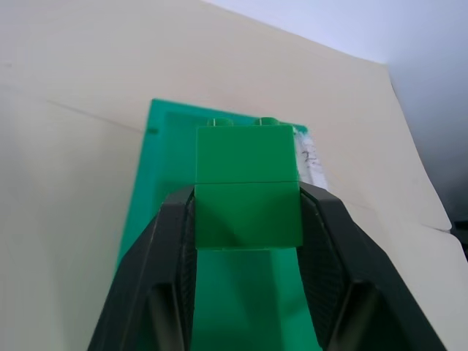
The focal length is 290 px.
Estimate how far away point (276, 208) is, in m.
0.083
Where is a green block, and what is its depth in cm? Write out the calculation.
Location: (247, 150)
Edge pixels: (196, 155), (295, 153)
Span in the image = √((295 − 196)² + (155 − 153)²) = 99 px
Physical span ≈ 3.0 cm
Depth = focal length × physical span / span in the image = 290 × 3.0 / 99 = 8.8 cm
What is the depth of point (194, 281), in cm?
7.8
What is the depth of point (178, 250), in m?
0.062
